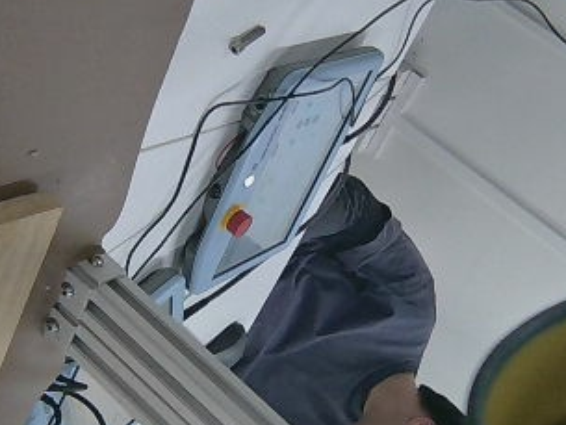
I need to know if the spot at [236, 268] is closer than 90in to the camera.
Yes.

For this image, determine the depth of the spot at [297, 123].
36.7in.

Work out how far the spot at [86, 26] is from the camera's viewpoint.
16.4in.

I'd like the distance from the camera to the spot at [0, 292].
18.6in.

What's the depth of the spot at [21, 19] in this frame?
14.9in.

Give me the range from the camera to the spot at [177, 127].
30.9in.

